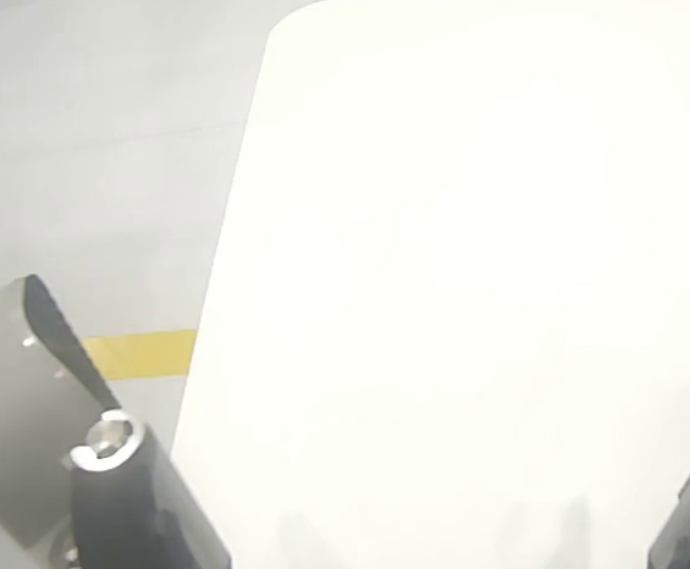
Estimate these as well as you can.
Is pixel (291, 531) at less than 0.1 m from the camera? nope
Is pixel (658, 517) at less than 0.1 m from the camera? nope
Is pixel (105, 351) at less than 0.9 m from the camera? nope
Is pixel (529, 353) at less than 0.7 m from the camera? yep
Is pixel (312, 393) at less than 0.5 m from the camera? yep
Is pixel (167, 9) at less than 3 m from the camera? yep
